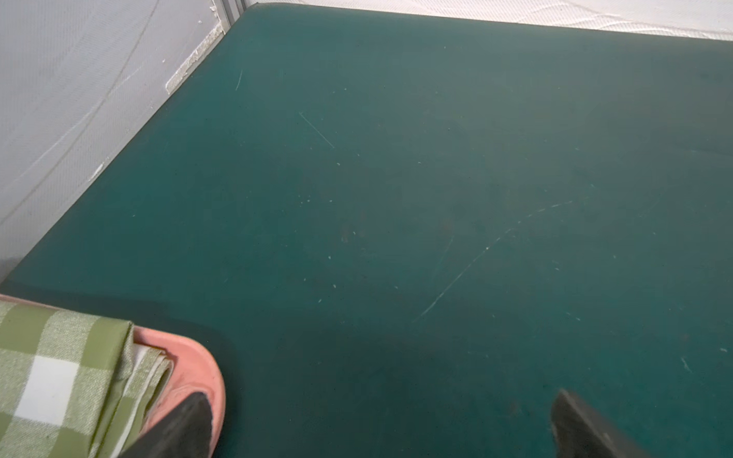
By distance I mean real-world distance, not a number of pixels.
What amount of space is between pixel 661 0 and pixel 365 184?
1.132 ft

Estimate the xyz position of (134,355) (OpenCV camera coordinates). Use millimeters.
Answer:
(-109, 56, 171)

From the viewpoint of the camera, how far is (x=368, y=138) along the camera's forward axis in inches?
10.48

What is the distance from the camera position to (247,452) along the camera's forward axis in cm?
15.2

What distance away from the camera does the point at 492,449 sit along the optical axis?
14.4 cm

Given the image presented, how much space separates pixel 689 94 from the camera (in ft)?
0.891

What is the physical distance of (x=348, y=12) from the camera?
1.322ft

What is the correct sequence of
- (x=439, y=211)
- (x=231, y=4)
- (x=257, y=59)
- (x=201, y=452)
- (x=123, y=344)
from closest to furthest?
(x=201, y=452), (x=123, y=344), (x=439, y=211), (x=257, y=59), (x=231, y=4)

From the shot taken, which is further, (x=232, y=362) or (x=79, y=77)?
(x=79, y=77)

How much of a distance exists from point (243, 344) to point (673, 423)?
7.77 inches

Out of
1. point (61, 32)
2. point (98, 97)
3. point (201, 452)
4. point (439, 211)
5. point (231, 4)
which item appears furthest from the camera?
point (231, 4)

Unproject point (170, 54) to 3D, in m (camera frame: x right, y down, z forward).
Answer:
(-0.203, -0.171, 0.369)

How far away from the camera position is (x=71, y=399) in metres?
0.156

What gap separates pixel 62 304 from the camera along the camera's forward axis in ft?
0.663

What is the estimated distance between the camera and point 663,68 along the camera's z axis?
0.974 ft

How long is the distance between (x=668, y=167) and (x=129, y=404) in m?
0.336

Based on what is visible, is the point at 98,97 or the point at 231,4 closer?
the point at 98,97

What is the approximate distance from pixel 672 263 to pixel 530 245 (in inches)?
2.99

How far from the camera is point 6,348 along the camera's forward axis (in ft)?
0.541

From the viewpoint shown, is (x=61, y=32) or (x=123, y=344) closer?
(x=123, y=344)

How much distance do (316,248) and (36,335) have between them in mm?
133

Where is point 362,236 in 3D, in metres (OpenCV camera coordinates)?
(-0.002, 0.004, 0.213)
